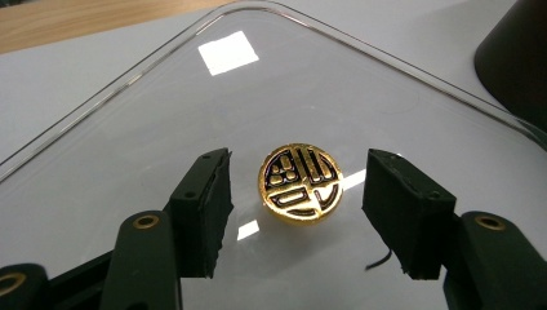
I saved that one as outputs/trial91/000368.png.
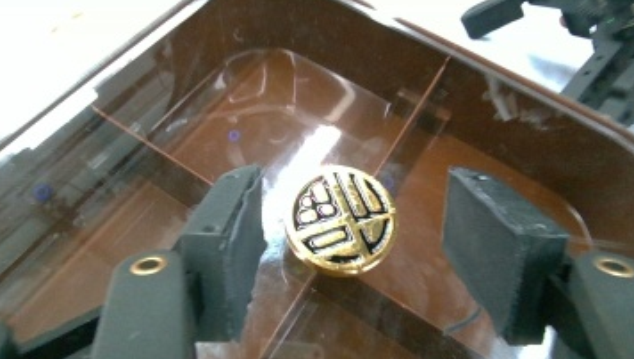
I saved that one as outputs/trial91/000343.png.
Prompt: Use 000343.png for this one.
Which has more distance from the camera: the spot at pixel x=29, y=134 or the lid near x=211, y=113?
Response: The lid near x=211, y=113

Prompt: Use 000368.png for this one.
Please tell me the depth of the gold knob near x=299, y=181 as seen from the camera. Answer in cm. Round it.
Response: 10 centimetres

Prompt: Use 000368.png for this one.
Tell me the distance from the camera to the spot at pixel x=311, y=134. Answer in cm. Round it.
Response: 16 centimetres

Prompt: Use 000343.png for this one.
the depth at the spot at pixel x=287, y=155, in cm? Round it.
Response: 22 centimetres

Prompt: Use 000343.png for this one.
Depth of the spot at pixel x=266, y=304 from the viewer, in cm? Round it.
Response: 18 centimetres

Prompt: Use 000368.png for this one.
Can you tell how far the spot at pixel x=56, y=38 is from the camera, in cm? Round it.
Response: 20 centimetres

